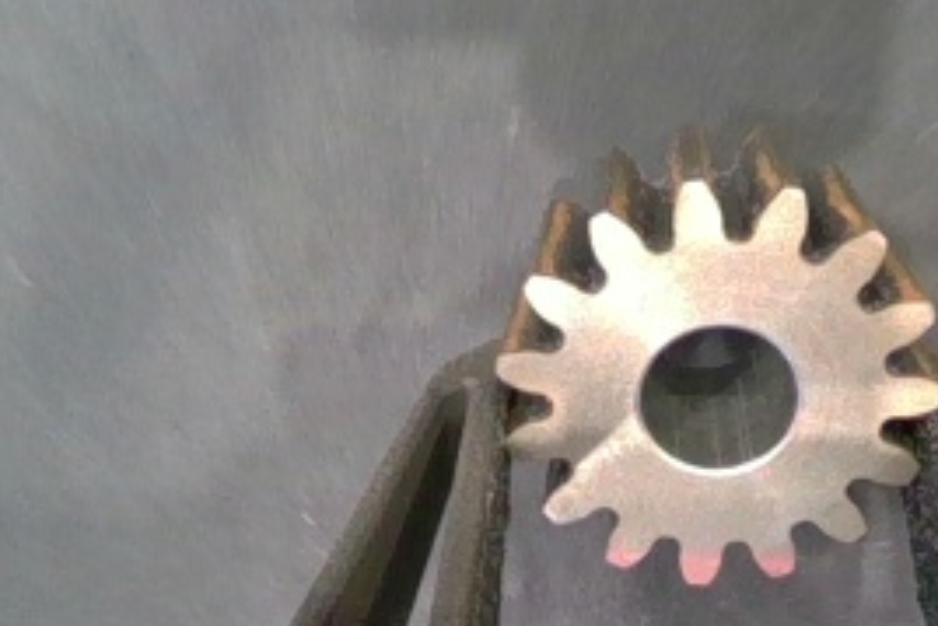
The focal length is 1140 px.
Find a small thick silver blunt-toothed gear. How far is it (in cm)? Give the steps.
Position in the image: (726, 313)
Edges: (525, 293), (888, 423)
Apparent size = √((888 - 525)² + (423 - 293)²) = 386 px
Actual size ≈ 3.8 cm
Distance from the camera = focal length × actual size / apparent size = 1140 × 3.8 / 386 = 11.2 cm
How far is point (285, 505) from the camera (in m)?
0.153
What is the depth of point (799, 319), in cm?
10.9
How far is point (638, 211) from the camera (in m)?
0.116
